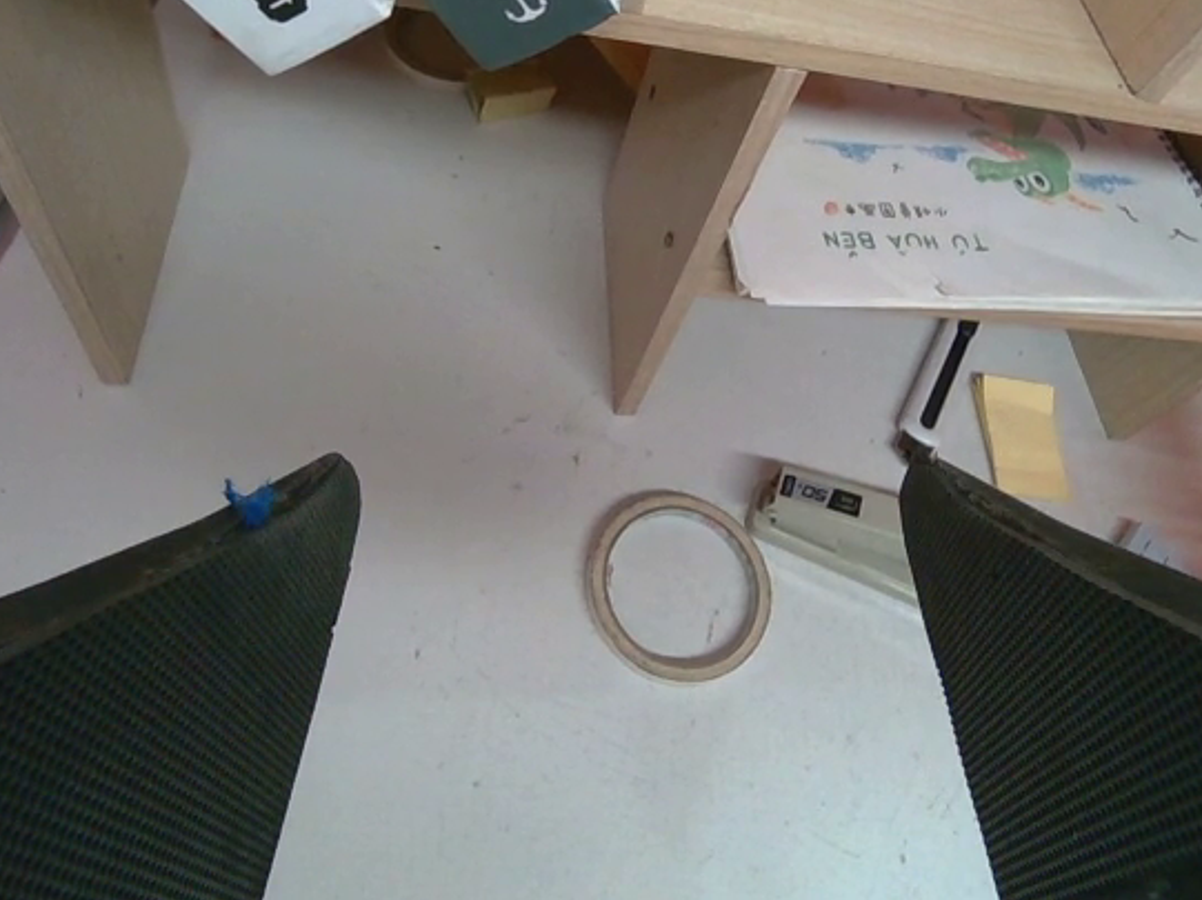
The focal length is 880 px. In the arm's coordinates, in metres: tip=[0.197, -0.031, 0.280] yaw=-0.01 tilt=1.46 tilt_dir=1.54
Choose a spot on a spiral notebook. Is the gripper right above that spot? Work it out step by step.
Spiral notebook: pixel (896, 196)
Spot straight below the gripper: (477, 750)
Offset right in the image: about 0.160 m
Offset up in the image: about 0.228 m
Image right, in the arm's axes = (cos(yaw), sin(yaw)) = (cos(-0.01), sin(-0.01)) = (1.000, -0.010)
Image up, in the arm's axes = (-sin(yaw), cos(yaw)) = (0.010, 1.000)
Move = offset right * image right + offset up * image up = 0.160 * (1.000, -0.010) + 0.228 * (0.010, 1.000) = (0.162, 0.226) m
Target = tip + move = (0.197, -0.031) + (0.162, 0.226) = (0.359, 0.195) m
Length of the move = sqrt(0.162^2 + 0.226^2) = 0.278 m
Lined up (within 0.02 m)? 0.278 >= 0.02, so no
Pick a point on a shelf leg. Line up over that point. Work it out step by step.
Shelf leg: pixel (705, 123)
Spot straight below the gripper: (477, 750)
Offset right in the image: about 0.055 m
Offset up in the image: about 0.213 m
Image right, in the arm's axes = (cos(yaw), sin(yaw)) = (cos(-0.01), sin(-0.01)) = (1.000, -0.010)
Image up, in the arm's axes = (-sin(yaw), cos(yaw)) = (0.010, 1.000)
Move = offset right * image right + offset up * image up = 0.055 * (1.000, -0.010) + 0.213 * (0.010, 1.000) = (0.057, 0.212) m
Target = tip + move = (0.197, -0.031) + (0.057, 0.212) = (0.254, 0.181) m
Length of the move = sqrt(0.057^2 + 0.212^2) = 0.220 m
Lined up before moving (within 0.02 m)? 0.220 >= 0.02, so no
